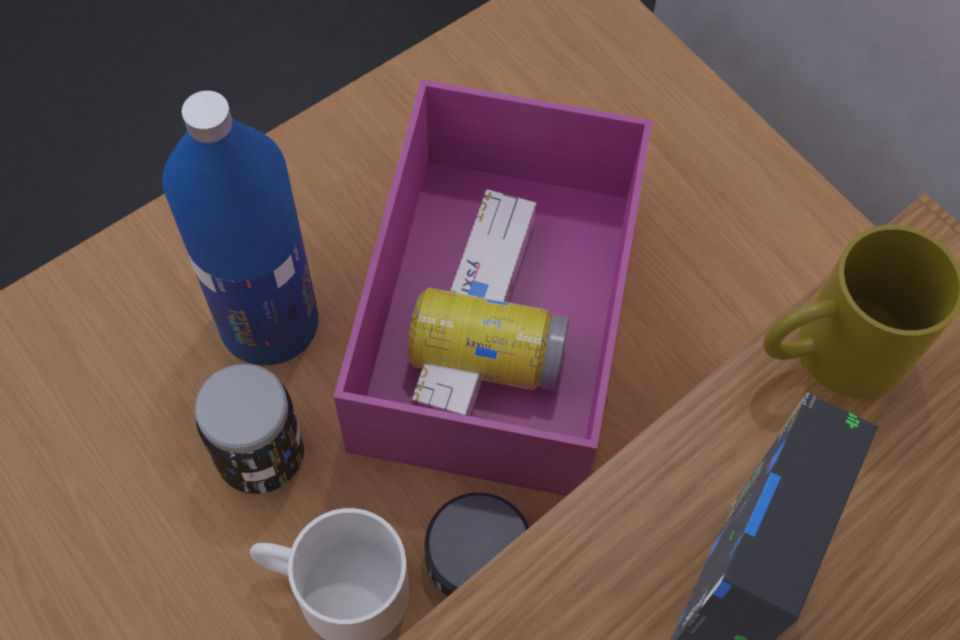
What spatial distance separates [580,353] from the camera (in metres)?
1.074

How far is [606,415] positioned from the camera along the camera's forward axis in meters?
1.052

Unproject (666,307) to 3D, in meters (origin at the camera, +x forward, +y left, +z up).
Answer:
(1.099, -0.166, 0.011)

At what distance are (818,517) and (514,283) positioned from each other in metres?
0.586

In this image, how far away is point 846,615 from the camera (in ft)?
2.280

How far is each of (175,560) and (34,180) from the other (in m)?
1.162

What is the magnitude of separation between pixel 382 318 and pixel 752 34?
0.604m

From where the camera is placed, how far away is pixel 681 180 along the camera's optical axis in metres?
1.159

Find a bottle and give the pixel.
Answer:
(241, 233)

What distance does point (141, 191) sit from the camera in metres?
1.965

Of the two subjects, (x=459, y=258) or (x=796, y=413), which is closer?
(x=796, y=413)

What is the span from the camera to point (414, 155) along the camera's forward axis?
1064 mm

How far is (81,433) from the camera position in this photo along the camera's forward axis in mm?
1035

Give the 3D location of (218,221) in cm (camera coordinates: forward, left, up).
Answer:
(85.4, 18.1, 6.8)

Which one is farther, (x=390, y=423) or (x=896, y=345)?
(x=390, y=423)

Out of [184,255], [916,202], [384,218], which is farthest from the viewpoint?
[184,255]

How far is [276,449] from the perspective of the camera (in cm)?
94.6

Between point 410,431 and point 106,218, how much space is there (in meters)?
1.145
